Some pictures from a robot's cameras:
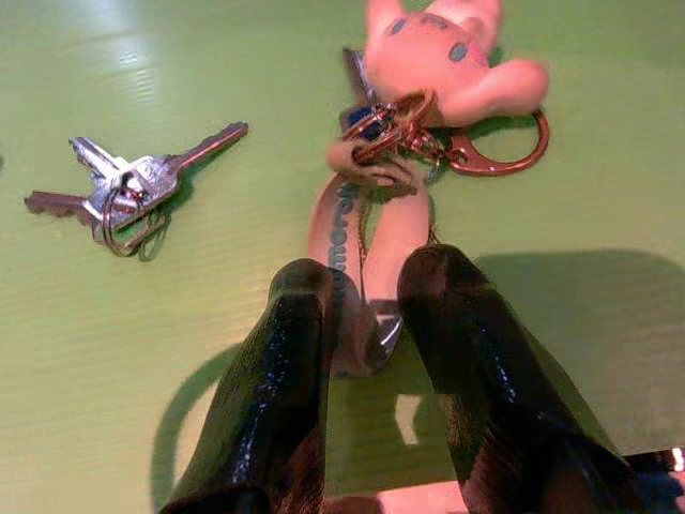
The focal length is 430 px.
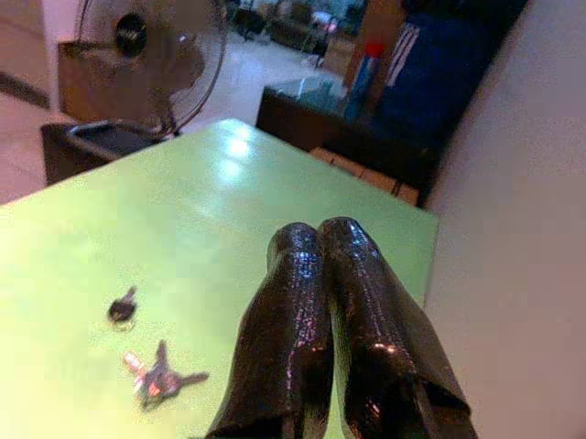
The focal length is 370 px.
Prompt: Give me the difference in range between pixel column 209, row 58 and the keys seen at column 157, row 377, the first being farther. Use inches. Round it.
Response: around 21 inches

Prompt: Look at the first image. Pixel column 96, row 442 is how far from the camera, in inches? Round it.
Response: around 4 inches

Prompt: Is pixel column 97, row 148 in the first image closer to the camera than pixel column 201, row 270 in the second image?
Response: yep

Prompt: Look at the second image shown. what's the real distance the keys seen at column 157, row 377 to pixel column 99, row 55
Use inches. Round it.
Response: around 34 inches

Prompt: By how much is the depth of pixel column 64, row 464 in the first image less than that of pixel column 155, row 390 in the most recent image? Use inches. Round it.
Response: 7 inches

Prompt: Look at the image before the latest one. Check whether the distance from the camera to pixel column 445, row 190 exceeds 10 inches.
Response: nope

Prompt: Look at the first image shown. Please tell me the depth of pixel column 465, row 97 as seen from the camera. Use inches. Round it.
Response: around 5 inches

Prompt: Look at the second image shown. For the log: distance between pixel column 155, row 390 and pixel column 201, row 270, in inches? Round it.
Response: around 5 inches

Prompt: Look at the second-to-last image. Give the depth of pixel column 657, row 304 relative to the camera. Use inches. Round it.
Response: around 4 inches

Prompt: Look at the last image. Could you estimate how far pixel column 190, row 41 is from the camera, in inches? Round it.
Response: around 33 inches

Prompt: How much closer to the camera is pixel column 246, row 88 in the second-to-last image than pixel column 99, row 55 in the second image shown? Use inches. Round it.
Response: 28 inches

